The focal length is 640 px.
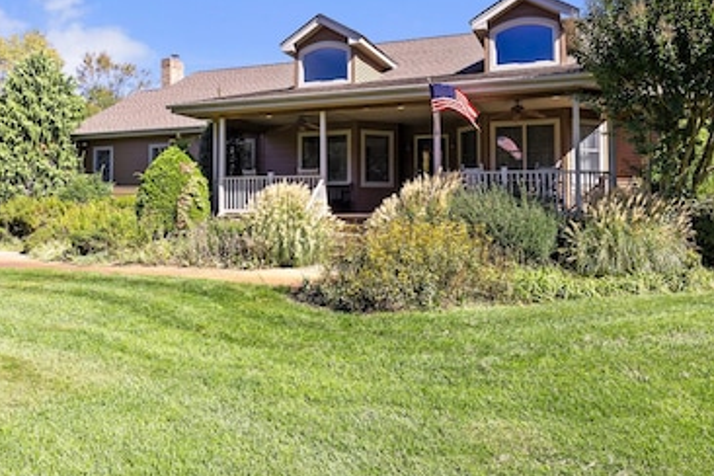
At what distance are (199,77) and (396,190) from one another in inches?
432

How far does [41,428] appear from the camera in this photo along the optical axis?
3917 mm

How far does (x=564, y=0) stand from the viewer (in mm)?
14123

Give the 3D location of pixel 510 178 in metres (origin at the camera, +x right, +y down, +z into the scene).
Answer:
(3.33, -1.32, 13.69)

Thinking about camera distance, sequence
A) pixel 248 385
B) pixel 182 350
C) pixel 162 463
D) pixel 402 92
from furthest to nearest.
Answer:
pixel 402 92 > pixel 182 350 > pixel 248 385 > pixel 162 463

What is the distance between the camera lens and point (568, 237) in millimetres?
8974

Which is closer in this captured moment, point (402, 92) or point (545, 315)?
point (545, 315)

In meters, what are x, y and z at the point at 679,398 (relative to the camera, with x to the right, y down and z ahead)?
(2.12, 1.04, 4.24)

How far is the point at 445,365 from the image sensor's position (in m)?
5.10

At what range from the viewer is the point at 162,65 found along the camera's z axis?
1006 inches

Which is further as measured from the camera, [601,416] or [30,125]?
[30,125]

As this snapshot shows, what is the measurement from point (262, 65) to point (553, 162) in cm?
1202

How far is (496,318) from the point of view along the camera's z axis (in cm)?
632

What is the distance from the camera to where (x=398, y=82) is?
624 inches

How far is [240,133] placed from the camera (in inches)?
770

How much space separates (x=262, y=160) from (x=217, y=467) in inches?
661

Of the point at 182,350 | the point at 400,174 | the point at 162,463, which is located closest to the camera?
the point at 162,463

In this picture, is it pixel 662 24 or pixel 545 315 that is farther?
pixel 662 24

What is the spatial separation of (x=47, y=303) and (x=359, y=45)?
11474mm

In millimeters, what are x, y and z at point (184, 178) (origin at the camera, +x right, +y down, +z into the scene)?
(-3804, -1340, 14005)

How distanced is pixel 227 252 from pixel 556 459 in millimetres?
7673

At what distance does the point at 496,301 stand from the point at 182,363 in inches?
139

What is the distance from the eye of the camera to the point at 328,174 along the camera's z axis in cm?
1811
